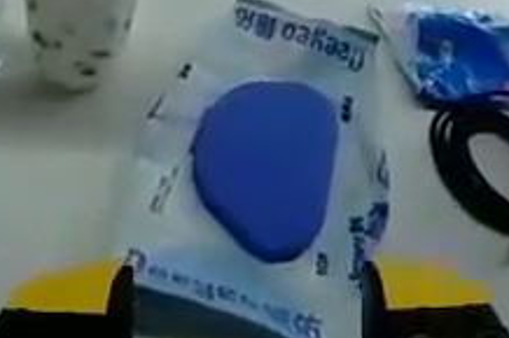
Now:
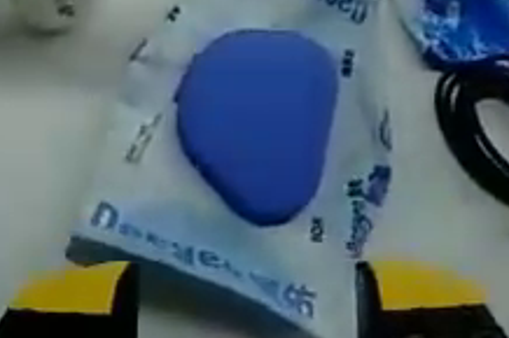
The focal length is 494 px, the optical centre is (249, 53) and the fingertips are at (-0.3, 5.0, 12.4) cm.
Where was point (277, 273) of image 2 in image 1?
[288, 304]
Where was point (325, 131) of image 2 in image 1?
[328, 173]
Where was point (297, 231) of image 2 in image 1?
[305, 266]
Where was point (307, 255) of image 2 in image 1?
[314, 287]
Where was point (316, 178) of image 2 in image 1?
[320, 216]
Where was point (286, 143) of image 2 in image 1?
[292, 186]
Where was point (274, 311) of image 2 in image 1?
[285, 336]
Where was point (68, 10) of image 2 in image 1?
[90, 72]
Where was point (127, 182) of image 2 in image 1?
[150, 229]
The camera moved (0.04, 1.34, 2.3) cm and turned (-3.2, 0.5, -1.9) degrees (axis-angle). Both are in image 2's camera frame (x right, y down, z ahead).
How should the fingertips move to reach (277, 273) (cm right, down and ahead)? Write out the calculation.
Same point in image 1: (288, 304)
Lens distortion: too large to triangulate
Depth by eye ≈ 17.4 cm
Right of the camera ≈ 1.1 cm
Down from the camera ≈ 8.4 cm
From the fingertips = (right, down, depth) − fingertips = (1.1, 8.4, 17.4) − (-0.3, 5.0, 12.4) = (1.4, 3.4, 5.0) cm
Between the fingers? no
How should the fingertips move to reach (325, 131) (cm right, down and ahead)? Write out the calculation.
Same point in image 1: (328, 173)
Lens distortion: too large to triangulate
Depth by eye ≈ 23.0 cm
Right of the camera = (x − centre x) × depth ÷ focal length = (325 − 249) × 23.0 ÷ 494 = 3.5 cm
Down from the camera = (y − centre y) × depth ÷ focal length = (131 − 53) × 23.0 ÷ 494 = 3.6 cm
From the fingertips = (right, down, depth) − fingertips = (3.5, 3.6, 23.0) − (-0.3, 5.0, 12.4) = (3.8, -1.4, 10.6) cm
Between the fingers? no
